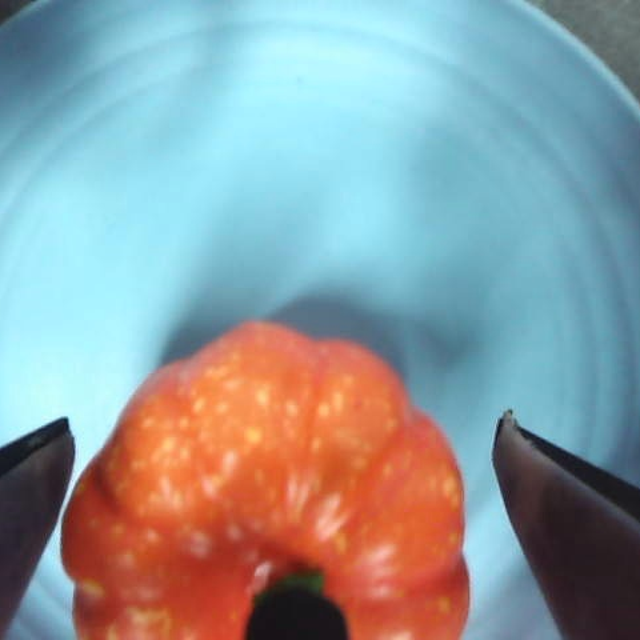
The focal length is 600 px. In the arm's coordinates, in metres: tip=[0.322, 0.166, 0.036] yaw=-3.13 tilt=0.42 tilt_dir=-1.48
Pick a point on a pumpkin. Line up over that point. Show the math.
Pumpkin: at (270, 480)
Going straight down, the gripper lands at: (286, 434)
Gap right in the picture: about -0.002 m
Gap up in the picture: about -0.003 m
Picture right, in the arm's axes = (cos(yaw), sin(yaw)) = (cos(-3.13), sin(-3.13)) = (-1.000, -0.012)
Picture up, in the arm's axes = (-sin(yaw), cos(yaw)) = (0.012, -1.000)
Move = gap right * picture right + gap up * picture up = -0.002 * (-1.000, -0.012) + (-0.003) * (0.012, -1.000) = (0.002, 0.003) m
Goal = tip + move = (0.322, 0.166) + (0.002, 0.003) = (0.324, 0.169) m
Length of the move = sqrt(0.002^2 + 0.003^2) = 0.004 m
Lined up before moving (within 0.02 m)? 0.004 < 0.02, so yes
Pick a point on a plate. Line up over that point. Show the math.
Plate: at (248, 160)
Going straight down, the gripper lands at: (286, 434)
Gap right in the picture: about -0.011 m
Gap up in the picture: about 0.068 m
Picture right, in the arm's axes = (cos(yaw), sin(yaw)) = (cos(-3.13), sin(-3.13)) = (-1.000, -0.012)
Picture up, in the arm's axes = (-sin(yaw), cos(yaw)) = (0.012, -1.000)
Move = gap right * picture right + gap up * picture up = -0.011 * (-1.000, -0.012) + 0.068 * (0.012, -1.000) = (0.012, -0.068) m
Goal = tip + move = (0.322, 0.166) + (0.012, -0.068) = (0.334, 0.098) m
Length of the move = sqrt(0.012^2 + (-0.068)^2) = 0.069 m
Lined up before moving (within 0.02 m)? 0.069 >= 0.02, so no
